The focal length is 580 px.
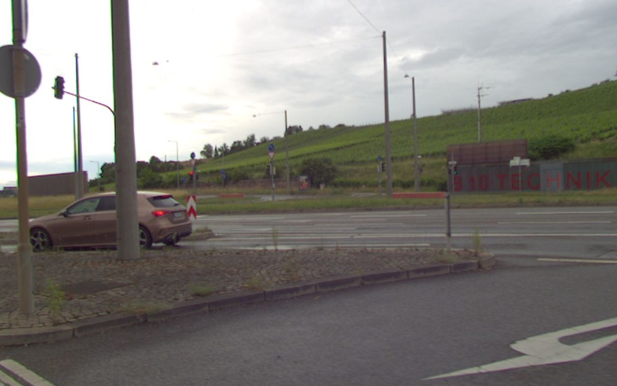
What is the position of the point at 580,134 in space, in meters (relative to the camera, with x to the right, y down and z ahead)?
(34.63, -7.26, 73.85)

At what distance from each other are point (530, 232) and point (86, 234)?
35.7ft

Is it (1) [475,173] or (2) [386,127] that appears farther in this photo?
(1) [475,173]

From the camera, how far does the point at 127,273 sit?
8.83 meters

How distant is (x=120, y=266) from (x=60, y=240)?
5.32m

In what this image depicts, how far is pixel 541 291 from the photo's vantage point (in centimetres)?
740

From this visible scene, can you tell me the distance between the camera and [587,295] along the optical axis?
23.2 ft

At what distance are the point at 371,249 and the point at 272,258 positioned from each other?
214cm

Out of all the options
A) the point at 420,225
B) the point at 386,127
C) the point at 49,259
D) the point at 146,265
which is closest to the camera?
the point at 146,265

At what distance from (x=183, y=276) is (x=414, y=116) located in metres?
52.4

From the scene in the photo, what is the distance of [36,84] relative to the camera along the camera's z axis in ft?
21.7

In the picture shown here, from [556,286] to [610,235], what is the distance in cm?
594

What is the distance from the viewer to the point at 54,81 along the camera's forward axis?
88.9ft

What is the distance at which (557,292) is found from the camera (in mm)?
7216

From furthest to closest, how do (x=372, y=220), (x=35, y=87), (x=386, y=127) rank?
(x=386, y=127)
(x=372, y=220)
(x=35, y=87)

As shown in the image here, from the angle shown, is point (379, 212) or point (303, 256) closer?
point (303, 256)

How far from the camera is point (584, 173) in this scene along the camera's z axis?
53027 mm

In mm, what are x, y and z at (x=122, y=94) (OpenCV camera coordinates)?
(-3340, -1722, 10343)

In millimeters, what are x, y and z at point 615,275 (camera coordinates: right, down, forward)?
(4373, 1141, 8281)

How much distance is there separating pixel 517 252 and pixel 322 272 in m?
4.60

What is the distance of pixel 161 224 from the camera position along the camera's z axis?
1351 cm

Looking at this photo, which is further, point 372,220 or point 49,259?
point 372,220

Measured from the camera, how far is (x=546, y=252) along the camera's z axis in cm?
1093
